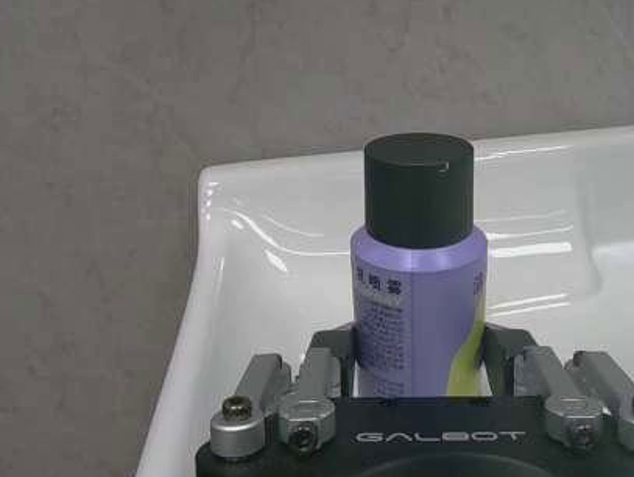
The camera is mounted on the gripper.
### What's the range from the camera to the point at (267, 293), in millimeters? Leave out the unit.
301

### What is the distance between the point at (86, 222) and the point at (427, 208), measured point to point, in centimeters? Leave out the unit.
25.0

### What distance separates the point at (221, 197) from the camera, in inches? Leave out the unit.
13.0

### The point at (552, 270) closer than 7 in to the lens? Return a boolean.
false

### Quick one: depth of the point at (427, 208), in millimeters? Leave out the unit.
175

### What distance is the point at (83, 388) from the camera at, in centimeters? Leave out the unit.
41.2

